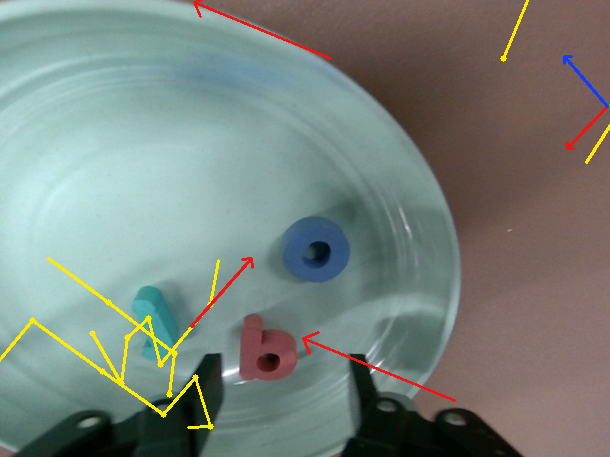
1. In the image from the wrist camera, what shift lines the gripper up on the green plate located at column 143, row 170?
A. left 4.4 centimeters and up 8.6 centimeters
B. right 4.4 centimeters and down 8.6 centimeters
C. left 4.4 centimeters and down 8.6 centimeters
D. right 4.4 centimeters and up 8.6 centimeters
A
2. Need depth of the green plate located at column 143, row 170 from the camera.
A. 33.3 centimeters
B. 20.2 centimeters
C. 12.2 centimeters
C
